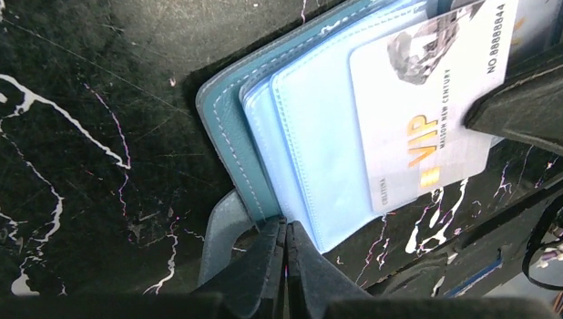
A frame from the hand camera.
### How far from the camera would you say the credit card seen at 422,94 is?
5.3 inches

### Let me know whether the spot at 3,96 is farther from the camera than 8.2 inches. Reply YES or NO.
NO

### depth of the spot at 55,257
4.4 inches

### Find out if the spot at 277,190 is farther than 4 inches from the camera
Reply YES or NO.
YES

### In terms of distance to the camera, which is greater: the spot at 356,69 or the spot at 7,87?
the spot at 356,69

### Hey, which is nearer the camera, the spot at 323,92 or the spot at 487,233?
the spot at 323,92

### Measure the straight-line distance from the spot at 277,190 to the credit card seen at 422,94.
2.3 inches

